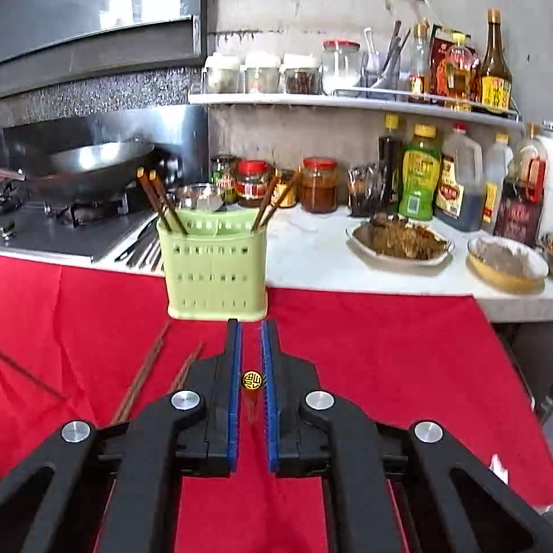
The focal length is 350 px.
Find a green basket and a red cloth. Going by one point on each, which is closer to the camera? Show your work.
Green basket: pixel (215, 269), depth ~ 45.3 cm
Red cloth: pixel (412, 360), depth ~ 39.4 cm
Depths: 39.4 < 45.3
Closer to the camera: red cloth
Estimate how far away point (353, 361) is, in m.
0.40
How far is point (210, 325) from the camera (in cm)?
47.4
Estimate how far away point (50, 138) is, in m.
0.99
